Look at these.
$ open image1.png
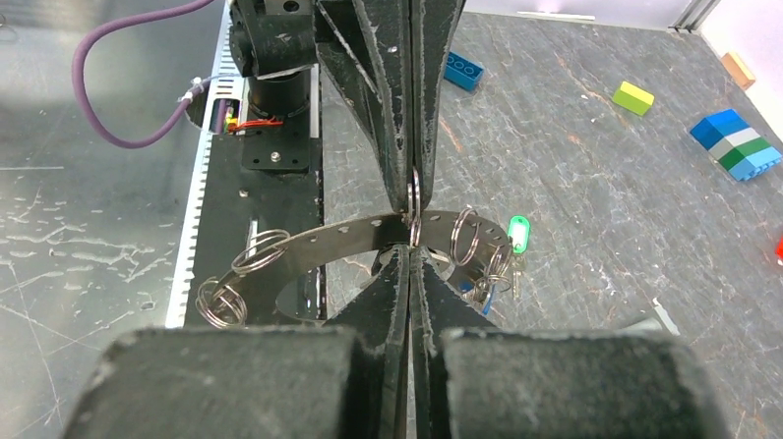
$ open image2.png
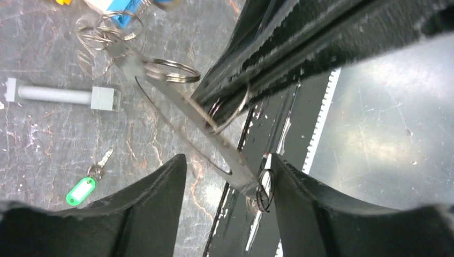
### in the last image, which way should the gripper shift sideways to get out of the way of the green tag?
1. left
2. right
2

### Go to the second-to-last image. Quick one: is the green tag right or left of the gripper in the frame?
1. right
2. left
1

